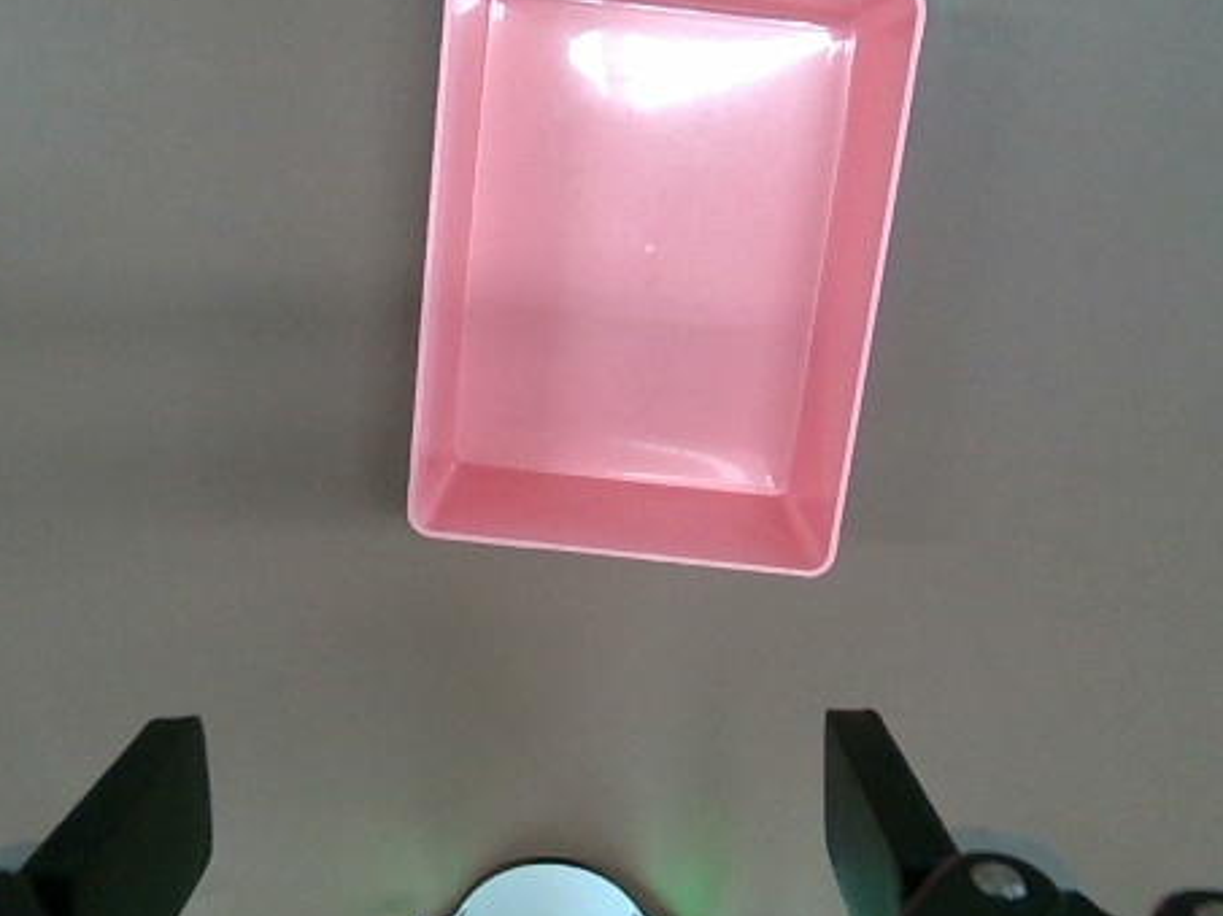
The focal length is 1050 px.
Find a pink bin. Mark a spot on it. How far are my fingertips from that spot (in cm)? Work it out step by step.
Where the fingertips would meet: at (517, 730), depth ≈ 16.4 cm
Pink bin: at (673, 131), depth ≈ 63.2 cm
Ahead = object depth - fingertip depth = 63.2 - 16.4 = 46.8 cm
Right of the fingertips ≈ 6.3 cm
Down from the fingertips ≈ -19.2 cm
Total distance = sqrt(ahead^2 + right^2 + down^2) = sqrt(46.8^2 + 6.3^2 + (-19.2)^2) = 51.0 cm
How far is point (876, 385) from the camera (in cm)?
66.4
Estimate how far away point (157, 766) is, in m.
0.133
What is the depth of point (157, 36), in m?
0.627
